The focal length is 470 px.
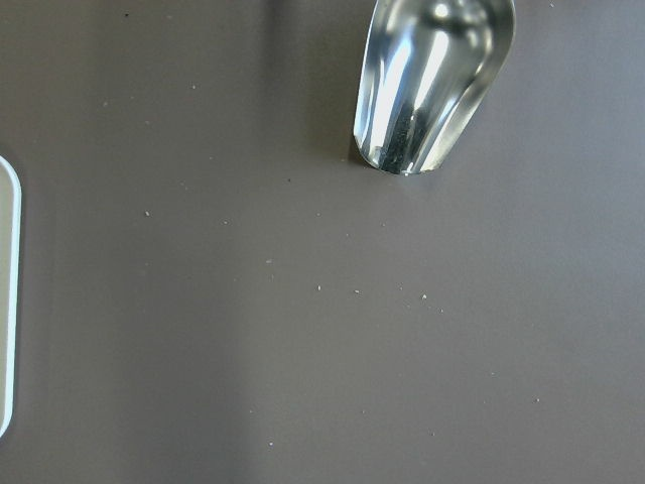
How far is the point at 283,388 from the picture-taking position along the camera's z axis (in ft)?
1.15

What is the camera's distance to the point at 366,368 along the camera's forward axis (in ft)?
1.16

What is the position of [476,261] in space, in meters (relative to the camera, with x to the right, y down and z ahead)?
(0.117, 0.016, 0.358)

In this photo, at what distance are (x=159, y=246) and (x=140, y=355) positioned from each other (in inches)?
3.20

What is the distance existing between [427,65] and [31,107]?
11.24 inches

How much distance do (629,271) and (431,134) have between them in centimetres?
19.5

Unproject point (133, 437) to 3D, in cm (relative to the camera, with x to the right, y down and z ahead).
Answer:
(-14.0, 14.5, 34.3)

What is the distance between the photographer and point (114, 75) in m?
0.34

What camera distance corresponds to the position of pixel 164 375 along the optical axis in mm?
344

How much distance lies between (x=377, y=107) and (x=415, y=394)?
0.709 ft

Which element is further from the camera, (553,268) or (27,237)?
(553,268)

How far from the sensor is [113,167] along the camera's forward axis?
33.9 centimetres

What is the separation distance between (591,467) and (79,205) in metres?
0.44

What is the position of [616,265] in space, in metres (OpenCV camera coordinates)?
(0.229, 0.020, 0.365)

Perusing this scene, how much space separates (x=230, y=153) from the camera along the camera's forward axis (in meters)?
0.34

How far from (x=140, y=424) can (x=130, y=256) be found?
0.12 metres

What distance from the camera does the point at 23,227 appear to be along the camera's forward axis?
0.34 metres

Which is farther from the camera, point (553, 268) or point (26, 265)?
point (553, 268)

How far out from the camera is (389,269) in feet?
1.16

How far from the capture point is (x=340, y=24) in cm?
34.9
